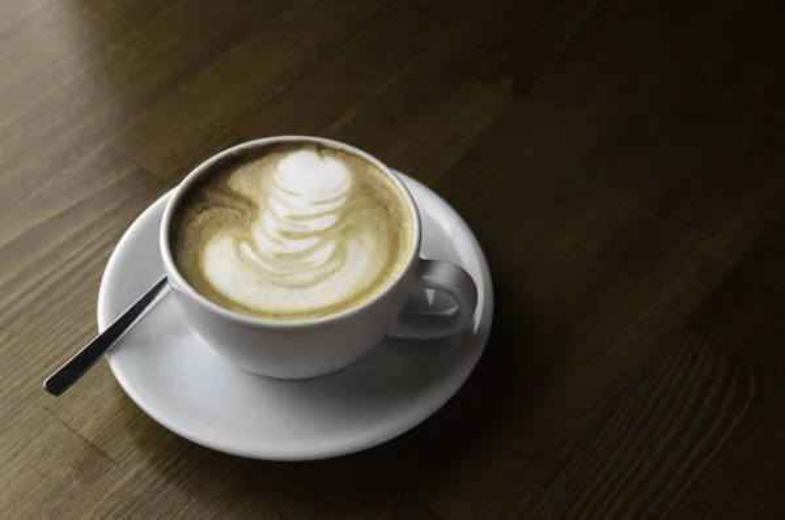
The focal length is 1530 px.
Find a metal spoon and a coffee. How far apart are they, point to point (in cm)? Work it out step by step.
Metal spoon: pixel (105, 340), depth: about 60.2 cm
Coffee: pixel (292, 231), depth: about 60.1 cm
Difference in the image plane: about 8.5 cm
Depth difference = 60.2 - 60.1 = 0.1 cm
Straight-line distance = sqrt(difference in the image plane^2 + depth difference^2) = sqrt(8.5^2 + 0.1^2) = 8.5 cm
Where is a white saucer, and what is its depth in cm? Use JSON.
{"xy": [287, 404], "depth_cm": 59.6}
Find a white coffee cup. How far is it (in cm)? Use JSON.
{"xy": [330, 329], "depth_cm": 56.7}
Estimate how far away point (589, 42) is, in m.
0.789
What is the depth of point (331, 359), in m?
0.587
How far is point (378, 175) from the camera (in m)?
0.624
